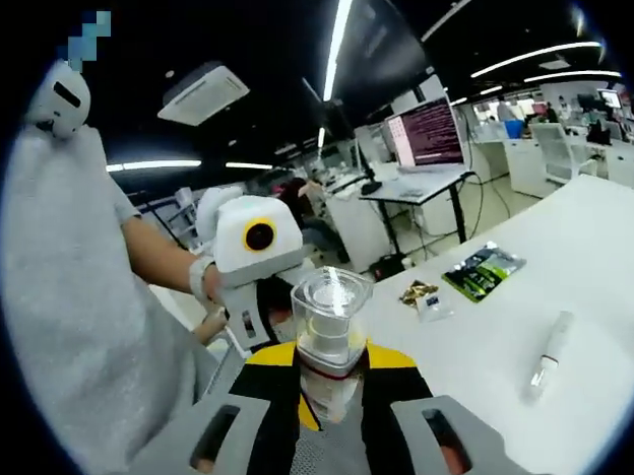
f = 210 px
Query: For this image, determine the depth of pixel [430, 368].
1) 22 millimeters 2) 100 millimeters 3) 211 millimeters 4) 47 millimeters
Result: 3)
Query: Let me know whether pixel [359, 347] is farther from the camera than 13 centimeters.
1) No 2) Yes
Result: 1)
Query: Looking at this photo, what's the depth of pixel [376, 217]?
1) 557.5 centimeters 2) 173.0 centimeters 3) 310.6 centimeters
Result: 2)
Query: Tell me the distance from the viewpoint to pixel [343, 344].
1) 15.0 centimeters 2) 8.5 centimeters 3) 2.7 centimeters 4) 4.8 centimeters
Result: 2)
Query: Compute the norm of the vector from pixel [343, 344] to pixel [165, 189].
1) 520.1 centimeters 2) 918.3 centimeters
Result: 1)
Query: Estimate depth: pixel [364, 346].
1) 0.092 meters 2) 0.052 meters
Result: 1)
